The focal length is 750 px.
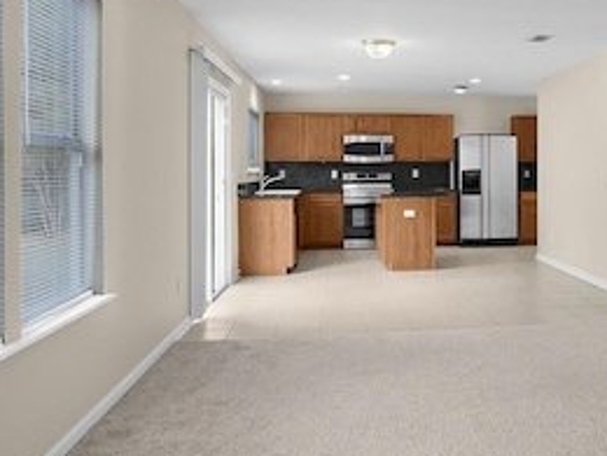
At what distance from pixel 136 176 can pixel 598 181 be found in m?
4.93

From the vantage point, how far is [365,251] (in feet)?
38.6

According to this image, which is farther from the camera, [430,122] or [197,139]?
[430,122]

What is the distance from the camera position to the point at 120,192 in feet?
14.6

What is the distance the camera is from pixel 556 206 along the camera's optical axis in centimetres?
909

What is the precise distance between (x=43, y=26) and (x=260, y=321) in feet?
11.6

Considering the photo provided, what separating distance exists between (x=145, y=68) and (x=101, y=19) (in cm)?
85

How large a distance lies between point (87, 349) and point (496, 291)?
471cm

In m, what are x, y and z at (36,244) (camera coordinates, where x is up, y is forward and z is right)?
(-0.05, 3.47, -1.06)

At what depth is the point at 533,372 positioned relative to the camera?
450cm

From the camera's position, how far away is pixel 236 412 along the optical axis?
4.13 metres

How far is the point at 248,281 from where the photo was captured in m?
8.94

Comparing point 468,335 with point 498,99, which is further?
point 498,99

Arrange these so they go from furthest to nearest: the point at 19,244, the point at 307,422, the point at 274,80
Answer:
the point at 274,80
the point at 307,422
the point at 19,244

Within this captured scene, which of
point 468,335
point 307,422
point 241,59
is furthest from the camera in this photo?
point 241,59

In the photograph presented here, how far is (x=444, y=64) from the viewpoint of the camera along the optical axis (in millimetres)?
8408

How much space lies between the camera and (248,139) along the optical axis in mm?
10476

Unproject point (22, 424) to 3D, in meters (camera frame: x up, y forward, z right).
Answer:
(-0.72, 3.21, -1.01)

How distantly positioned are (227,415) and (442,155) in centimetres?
867

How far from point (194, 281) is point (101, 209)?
2420 millimetres

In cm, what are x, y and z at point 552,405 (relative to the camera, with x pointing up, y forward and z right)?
(-94, 385, 131)

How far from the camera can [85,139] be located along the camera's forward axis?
3970 mm

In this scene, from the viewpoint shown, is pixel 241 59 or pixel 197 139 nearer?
pixel 197 139
